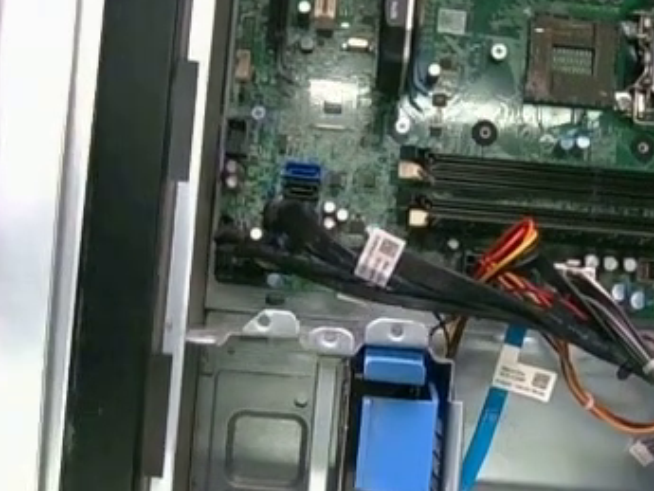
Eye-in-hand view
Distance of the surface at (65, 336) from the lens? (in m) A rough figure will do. 0.37 metres.
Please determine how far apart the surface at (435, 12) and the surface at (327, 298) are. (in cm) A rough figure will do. 14 centimetres.
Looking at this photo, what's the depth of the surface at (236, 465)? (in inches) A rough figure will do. 14 inches.
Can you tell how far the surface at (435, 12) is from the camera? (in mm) 356 millimetres.
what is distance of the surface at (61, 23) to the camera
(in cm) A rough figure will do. 38 centimetres.
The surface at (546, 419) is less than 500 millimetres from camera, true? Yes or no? Yes.
